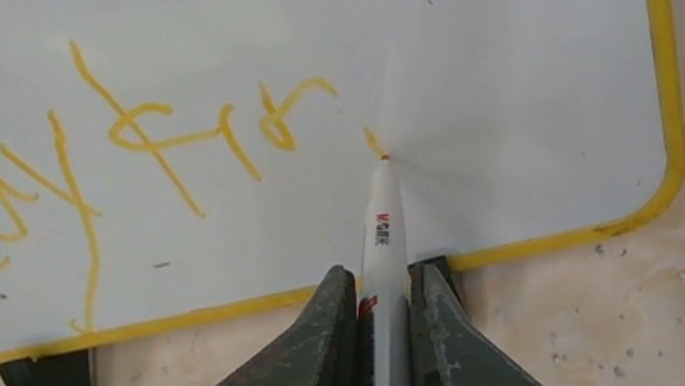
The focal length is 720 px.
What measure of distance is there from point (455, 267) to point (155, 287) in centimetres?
10.5

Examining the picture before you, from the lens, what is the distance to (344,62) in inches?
7.90

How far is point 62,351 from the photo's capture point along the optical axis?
11.15 inches

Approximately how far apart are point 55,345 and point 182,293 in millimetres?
60

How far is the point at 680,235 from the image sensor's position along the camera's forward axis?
243mm

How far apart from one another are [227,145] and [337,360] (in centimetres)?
13.6

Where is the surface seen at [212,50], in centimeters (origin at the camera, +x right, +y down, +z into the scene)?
(-3.6, -4.0, 20.5)

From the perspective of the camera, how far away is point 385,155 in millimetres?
215

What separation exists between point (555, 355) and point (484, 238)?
0.06 metres

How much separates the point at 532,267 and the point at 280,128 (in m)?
0.11

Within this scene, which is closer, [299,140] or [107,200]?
[299,140]

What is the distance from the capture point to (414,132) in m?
0.21

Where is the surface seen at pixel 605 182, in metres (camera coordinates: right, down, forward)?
(0.079, -0.003, 0.208)

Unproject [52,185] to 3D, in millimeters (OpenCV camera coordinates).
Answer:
(-92, -3, 240)

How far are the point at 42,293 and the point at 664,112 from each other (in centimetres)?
21.8

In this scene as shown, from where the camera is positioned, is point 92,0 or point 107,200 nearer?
point 92,0

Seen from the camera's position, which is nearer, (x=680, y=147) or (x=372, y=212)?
(x=372, y=212)

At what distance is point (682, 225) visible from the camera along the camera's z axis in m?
0.24

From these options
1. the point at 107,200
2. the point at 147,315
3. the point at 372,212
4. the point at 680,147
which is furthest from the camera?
the point at 147,315

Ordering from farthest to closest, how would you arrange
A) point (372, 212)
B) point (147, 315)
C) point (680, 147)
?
point (147, 315)
point (680, 147)
point (372, 212)

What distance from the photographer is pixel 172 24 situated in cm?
20.2

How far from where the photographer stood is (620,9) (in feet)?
0.59

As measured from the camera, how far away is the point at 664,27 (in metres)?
0.18
